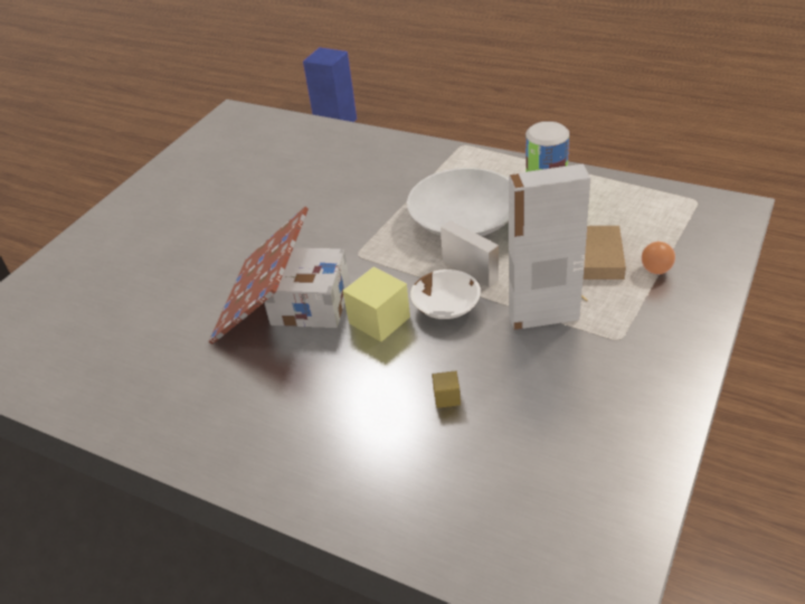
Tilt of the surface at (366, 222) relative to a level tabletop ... 0 deg
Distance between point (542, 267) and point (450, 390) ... 0.170 m
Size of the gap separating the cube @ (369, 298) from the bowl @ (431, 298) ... 0.005 m
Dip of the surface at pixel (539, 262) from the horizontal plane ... 90 deg
